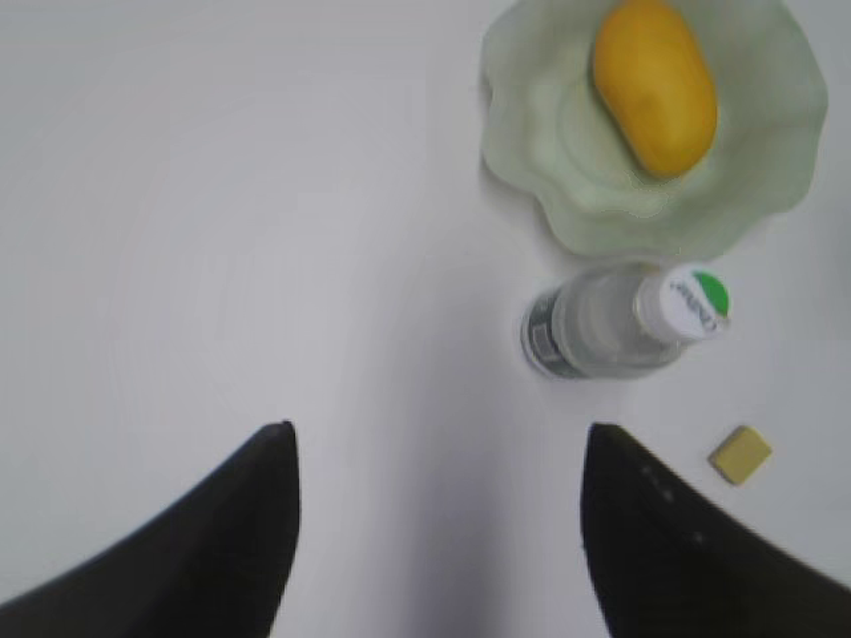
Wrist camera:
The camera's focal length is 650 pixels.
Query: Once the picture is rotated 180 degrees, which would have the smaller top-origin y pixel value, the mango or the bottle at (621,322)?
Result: The bottle.
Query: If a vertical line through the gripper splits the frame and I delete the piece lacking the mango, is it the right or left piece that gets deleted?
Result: Left.
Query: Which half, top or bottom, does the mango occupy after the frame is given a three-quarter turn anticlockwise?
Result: Bottom.
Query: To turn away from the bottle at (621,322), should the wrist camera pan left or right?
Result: Left.
